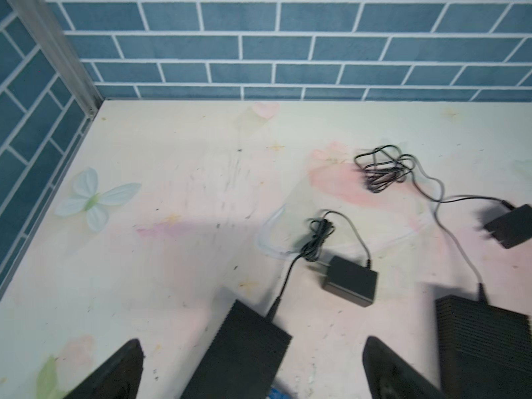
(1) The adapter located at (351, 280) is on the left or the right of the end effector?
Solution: Right.
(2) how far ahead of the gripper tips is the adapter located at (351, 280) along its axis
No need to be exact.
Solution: Around 13 cm.
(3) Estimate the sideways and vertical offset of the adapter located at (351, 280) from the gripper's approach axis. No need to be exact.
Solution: 11 cm right, 8 cm down.
